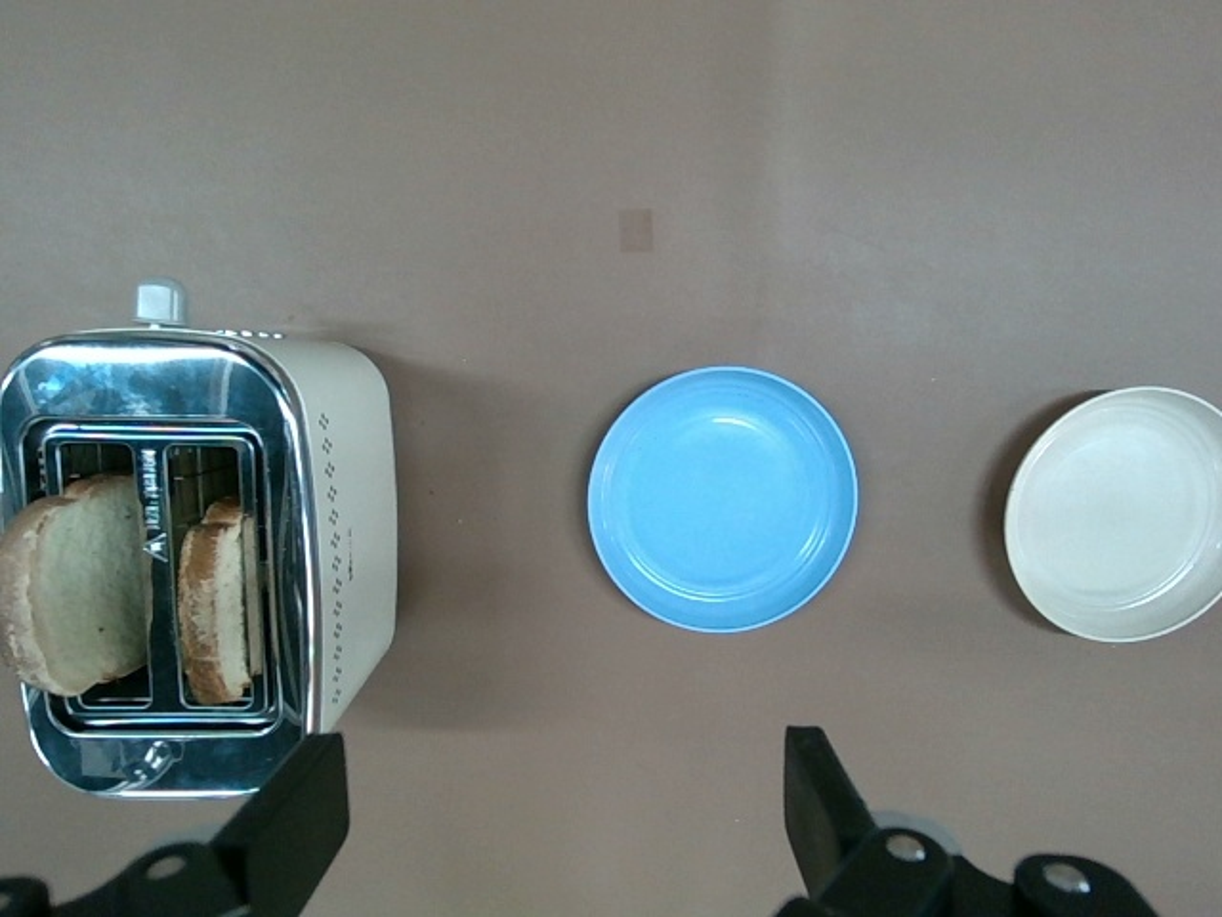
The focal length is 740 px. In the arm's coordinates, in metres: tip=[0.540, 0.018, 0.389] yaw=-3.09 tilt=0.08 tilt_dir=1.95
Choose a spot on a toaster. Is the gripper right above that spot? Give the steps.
Toaster: at (273, 421)
Where the gripper would land: (590, 469)
Error right in the image ≈ -0.153 m
Error up in the image ≈ 0.055 m
Image right, in the arm's axes = (cos(yaw), sin(yaw)) = (cos(-3.09), sin(-3.09)) = (-0.999, -0.052)
Image up, in the arm's axes = (-sin(yaw), cos(yaw)) = (0.052, -0.999)
Move = error right · image right + error up · image up = -0.153 · (-0.999, -0.052) + 0.055 · (0.052, -0.999) = (0.156, -0.047) m
New position = tip + move = (0.540, 0.018) + (0.156, -0.047) = (0.696, -0.029) m
Distance to move = √(0.156² + (-0.047)²) = 0.163 m
Lined up (within 0.02 m)? 0.163 ≥ 0.02, so no
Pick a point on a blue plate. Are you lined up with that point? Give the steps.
Blue plate: at (722, 478)
Where the gripper would land: (590, 469)
Error right in the image ≈ 0.099 m
Error up in the image ≈ -0.012 m
Image right, in the arm's axes = (cos(yaw), sin(yaw)) = (cos(-3.09), sin(-3.09)) = (-0.999, -0.052)
Image up, in the arm's axes = (-sin(yaw), cos(yaw)) = (0.052, -0.999)
Move = error right · image right + error up · image up = 0.099 · (-0.999, -0.052) + (-0.012) · (0.052, -0.999) = (-0.100, 0.007) m
New position = tip + move = (0.540, 0.018) + (-0.100, 0.007) = (0.440, 0.025) m
Distance to move = √((-0.100)² + 0.007²) = 0.100 m
Lined up (within 0.02 m)? 0.100 ≥ 0.02, so no
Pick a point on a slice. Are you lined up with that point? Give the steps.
Slice: at (73, 562)
Where the gripper would land: (590, 469)
Error right in the image ≈ -0.247 m
Error up in the image ≈ -0.008 m
Image right, in the arm's axes = (cos(yaw), sin(yaw)) = (cos(-3.09), sin(-3.09)) = (-0.999, -0.052)
Image up, in the arm's axes = (-sin(yaw), cos(yaw)) = (0.052, -0.999)
Move = error right · image right + error up · image up = -0.247 · (-0.999, -0.052) + (-0.008) · (0.052, -0.999) = (0.246, 0.021) m
New position = tip + move = (0.540, 0.018) + (0.246, 0.021) = (0.786, 0.039) m
Distance to move = √(0.246² + 0.021²) = 0.247 m
Lined up (within 0.02 m)? 0.247 ≥ 0.02, so no
